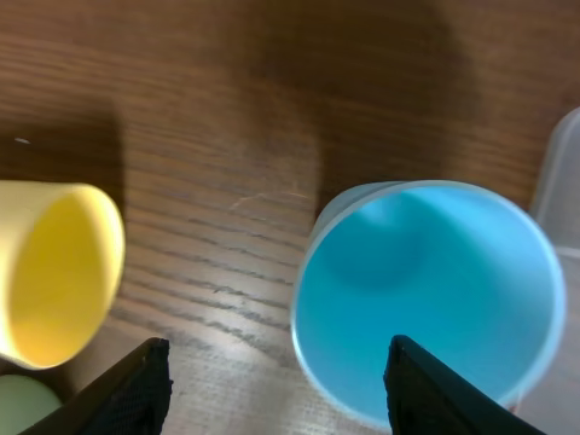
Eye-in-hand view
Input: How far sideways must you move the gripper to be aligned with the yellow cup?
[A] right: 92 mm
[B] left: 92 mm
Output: B
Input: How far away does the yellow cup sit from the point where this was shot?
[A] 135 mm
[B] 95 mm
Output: A
